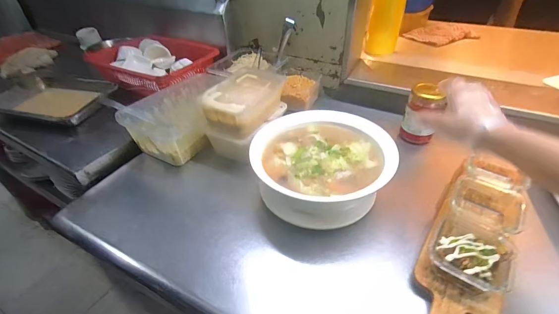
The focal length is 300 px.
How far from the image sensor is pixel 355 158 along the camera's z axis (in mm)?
495

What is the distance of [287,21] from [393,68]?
30.7cm

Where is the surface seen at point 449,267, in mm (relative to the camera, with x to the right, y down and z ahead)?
(205, 133, 360)

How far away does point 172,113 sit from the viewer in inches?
26.75

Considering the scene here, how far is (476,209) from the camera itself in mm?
474

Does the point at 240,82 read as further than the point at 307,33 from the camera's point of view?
No

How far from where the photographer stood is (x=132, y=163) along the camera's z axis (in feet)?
2.03

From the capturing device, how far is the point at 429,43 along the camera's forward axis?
950 millimetres

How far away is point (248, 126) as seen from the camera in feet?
1.78

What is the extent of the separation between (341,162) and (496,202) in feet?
0.84

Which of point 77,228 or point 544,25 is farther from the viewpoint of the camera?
point 544,25

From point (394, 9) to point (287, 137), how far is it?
0.57m

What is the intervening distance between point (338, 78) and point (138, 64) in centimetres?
51.0

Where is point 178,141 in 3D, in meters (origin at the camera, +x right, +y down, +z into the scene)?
(-0.197, -0.030, 0.583)

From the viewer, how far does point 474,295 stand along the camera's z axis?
367 millimetres

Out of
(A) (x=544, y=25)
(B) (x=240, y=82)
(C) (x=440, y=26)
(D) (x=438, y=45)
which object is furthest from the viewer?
(A) (x=544, y=25)

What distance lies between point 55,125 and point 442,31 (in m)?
1.15

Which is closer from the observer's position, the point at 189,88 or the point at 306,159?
the point at 306,159

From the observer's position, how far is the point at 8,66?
0.87 m

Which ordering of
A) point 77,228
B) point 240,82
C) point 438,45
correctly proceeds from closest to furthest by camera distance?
point 77,228 < point 240,82 < point 438,45

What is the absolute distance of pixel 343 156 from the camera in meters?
0.50

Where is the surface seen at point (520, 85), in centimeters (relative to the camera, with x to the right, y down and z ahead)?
(54.9, -16.2, 68.1)

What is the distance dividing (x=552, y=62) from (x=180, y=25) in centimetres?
113.2
